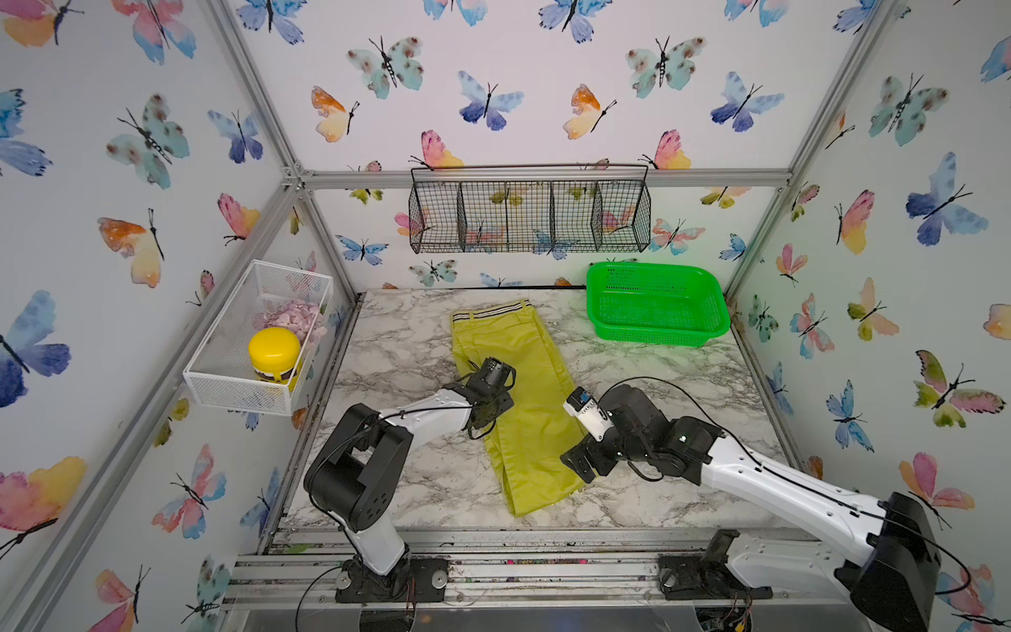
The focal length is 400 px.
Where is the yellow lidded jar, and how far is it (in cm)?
(273, 352), 64.3 cm
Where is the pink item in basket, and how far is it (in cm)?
(303, 317), 70.1 cm
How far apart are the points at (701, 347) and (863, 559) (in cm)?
73.6
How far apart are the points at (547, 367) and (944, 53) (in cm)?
99.8
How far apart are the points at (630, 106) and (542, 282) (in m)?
0.555
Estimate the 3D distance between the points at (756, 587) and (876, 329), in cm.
52.3
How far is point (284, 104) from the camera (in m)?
0.839
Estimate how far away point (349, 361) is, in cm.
108.9
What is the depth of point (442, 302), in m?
1.223
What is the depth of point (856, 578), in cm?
45.5
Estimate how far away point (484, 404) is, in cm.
70.5
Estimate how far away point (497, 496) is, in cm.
85.8
